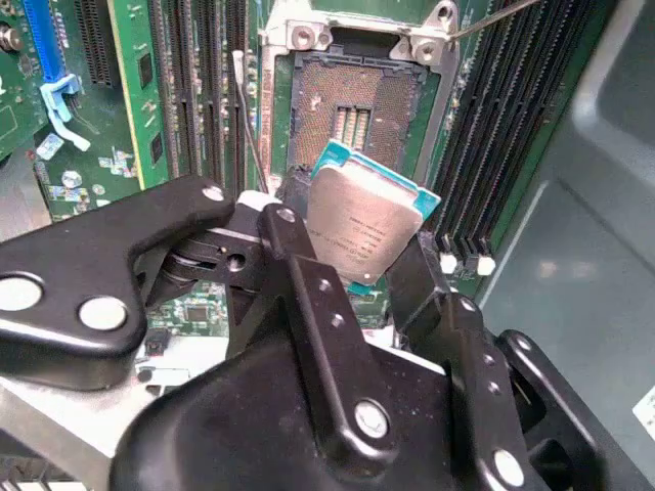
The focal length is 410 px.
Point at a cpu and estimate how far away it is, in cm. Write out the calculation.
Location: (363, 219)
Edge pixels: (309, 196), (403, 248)
Size in pixels = √((403 - 309)² + (248 - 196)²) = 107 px
Physical size ≈ 4.1 cm
Depth = focal length · physical size / size in pixels = 410 · 4.1 / 107 = 15.7 cm
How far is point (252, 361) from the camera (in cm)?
6.7
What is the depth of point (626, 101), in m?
0.13
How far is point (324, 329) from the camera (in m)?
0.07
